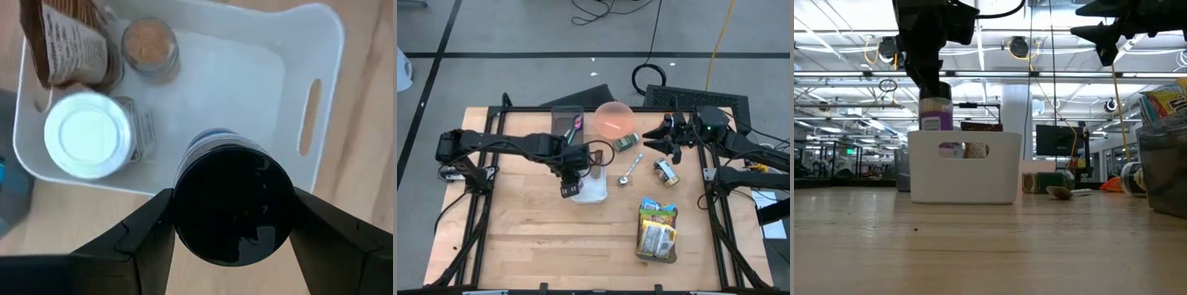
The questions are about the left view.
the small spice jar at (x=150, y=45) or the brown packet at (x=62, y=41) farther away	The small spice jar
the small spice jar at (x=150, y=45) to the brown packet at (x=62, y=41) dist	6cm
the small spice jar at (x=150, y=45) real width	4cm
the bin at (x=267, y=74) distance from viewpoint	25cm
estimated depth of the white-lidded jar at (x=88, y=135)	13cm
